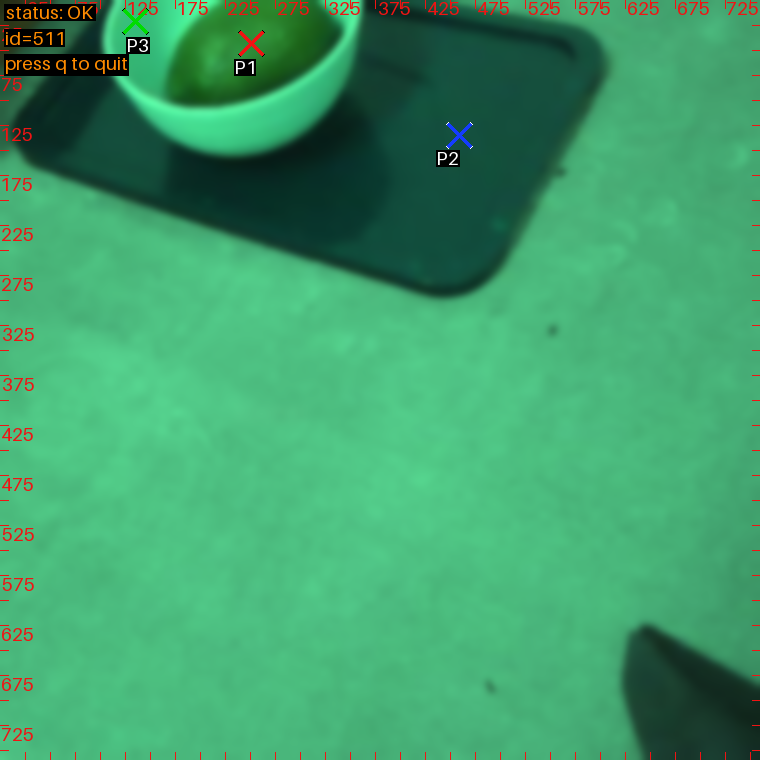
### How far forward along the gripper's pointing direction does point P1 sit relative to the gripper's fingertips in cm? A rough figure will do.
approx. 39 cm

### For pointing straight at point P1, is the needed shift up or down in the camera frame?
up

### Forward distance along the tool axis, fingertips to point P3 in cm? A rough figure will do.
approx. 42 cm

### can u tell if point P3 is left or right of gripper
left

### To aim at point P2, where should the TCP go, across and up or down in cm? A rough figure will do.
right 10 cm and up 3 cm

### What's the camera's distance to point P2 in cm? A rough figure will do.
approx. 47 cm

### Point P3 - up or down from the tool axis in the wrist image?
up

